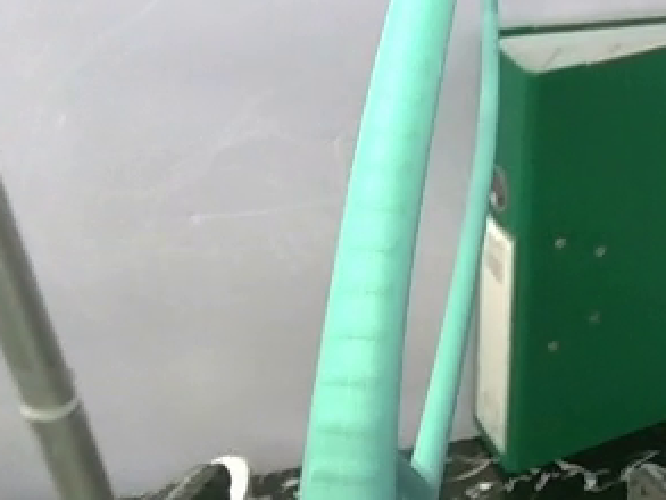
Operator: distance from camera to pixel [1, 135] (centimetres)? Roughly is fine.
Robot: Approx. 55 centimetres.
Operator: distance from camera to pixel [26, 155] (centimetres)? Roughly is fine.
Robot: Approx. 55 centimetres.
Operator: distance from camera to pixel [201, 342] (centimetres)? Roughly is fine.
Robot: Approx. 64 centimetres.
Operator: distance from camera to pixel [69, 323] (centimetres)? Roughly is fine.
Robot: Approx. 62 centimetres.
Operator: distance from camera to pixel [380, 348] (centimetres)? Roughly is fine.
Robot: Approx. 11 centimetres.
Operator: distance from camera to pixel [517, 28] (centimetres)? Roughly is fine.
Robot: Approx. 55 centimetres.
